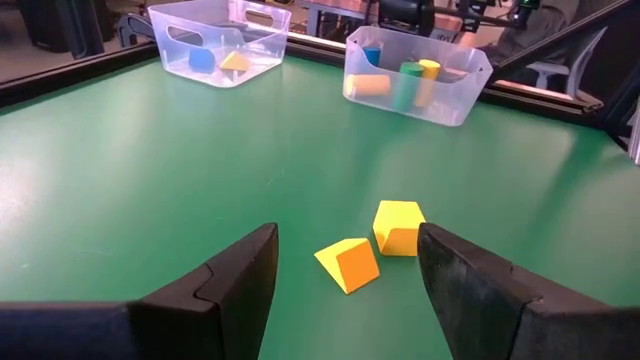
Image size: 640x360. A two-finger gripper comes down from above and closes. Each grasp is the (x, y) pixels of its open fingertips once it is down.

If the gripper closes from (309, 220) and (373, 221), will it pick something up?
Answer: No

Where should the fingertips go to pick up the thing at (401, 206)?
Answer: [[361, 234], [426, 240]]

